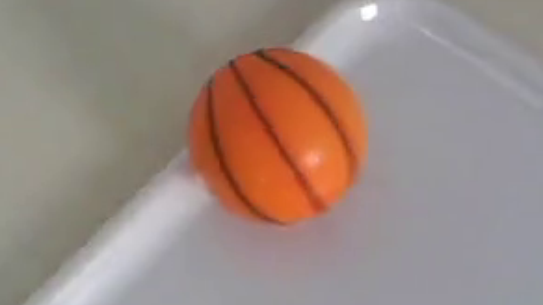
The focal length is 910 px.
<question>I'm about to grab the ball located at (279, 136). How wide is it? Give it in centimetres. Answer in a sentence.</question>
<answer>Measured across, the ball located at (279, 136) comes to 5.8 cm.</answer>
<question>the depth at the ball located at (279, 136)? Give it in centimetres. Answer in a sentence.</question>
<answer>In camera coordinates, the ball located at (279, 136) has a depth of 28.1 cm.</answer>
